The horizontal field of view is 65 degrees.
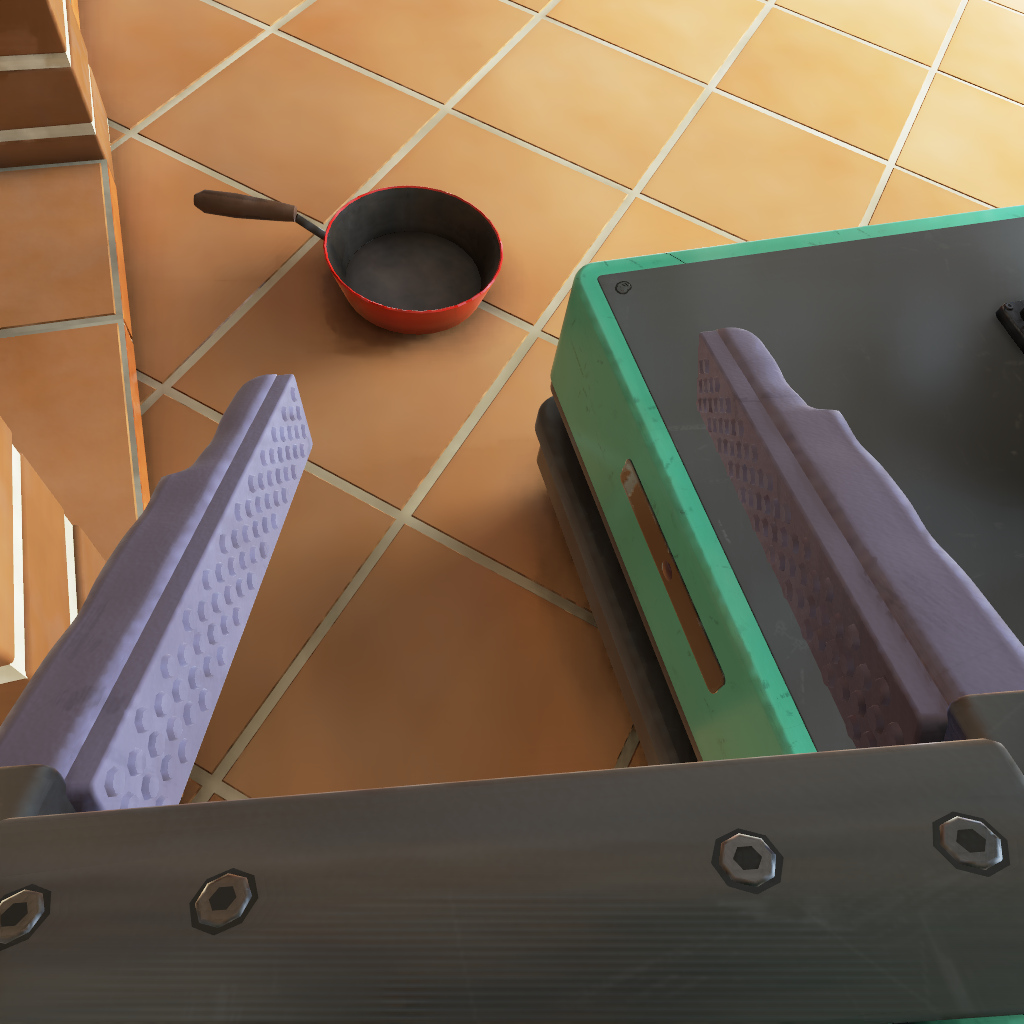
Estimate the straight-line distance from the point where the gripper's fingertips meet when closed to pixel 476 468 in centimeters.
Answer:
54.1

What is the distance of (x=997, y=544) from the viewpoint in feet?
1.425

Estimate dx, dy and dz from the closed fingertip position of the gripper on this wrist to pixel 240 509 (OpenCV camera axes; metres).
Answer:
(-0.039, 0.025, -0.041)

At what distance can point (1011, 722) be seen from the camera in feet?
0.241

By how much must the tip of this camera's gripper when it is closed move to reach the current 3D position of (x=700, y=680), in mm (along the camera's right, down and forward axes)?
(105, 116, 271)

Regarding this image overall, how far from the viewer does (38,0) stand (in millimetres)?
659

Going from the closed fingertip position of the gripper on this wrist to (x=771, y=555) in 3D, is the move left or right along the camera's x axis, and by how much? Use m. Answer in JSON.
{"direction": "right", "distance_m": 0.042}

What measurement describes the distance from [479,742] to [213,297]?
486 millimetres

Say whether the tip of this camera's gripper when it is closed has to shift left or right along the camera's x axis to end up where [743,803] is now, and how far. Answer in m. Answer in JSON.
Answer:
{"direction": "right", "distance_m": 0.020}

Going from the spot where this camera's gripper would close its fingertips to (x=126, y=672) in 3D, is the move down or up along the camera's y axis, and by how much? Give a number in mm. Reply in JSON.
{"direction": "down", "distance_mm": 44}

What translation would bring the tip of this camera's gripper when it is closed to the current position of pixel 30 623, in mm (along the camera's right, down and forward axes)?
(-196, 71, 167)

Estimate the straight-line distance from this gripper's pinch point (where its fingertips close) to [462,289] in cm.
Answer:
66.9

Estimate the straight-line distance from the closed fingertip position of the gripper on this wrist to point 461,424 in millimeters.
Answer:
565

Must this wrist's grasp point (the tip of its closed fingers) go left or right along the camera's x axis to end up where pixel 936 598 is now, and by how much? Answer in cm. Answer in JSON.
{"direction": "right", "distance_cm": 5.0}

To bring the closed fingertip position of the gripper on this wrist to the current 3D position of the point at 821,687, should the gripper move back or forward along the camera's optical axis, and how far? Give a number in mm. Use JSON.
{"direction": "forward", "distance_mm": 215}

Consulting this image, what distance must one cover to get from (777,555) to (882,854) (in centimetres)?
6.6

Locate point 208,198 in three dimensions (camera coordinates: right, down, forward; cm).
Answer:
(-27.3, -28.2, 72.7)

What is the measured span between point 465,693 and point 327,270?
1.467 feet

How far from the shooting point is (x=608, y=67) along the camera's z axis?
1026mm

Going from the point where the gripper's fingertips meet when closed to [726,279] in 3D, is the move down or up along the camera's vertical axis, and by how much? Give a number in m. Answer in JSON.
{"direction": "up", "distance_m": 0.122}
